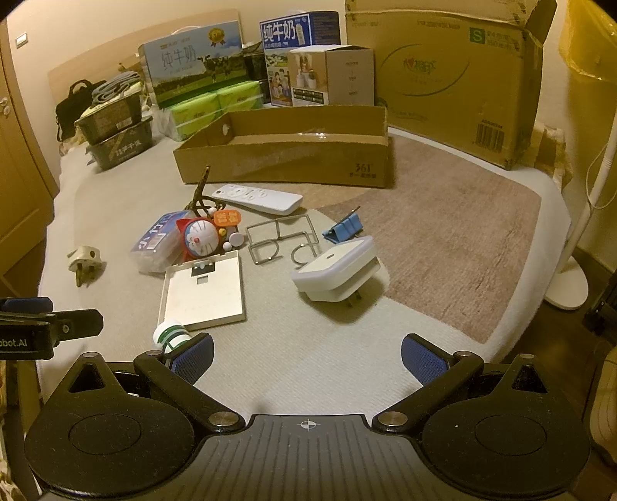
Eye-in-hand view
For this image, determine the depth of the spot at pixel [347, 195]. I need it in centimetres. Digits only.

37.9

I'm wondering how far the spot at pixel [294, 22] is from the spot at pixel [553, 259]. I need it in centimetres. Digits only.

72.8

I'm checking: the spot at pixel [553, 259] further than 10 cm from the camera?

yes

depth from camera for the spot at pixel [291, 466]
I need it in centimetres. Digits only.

4.4

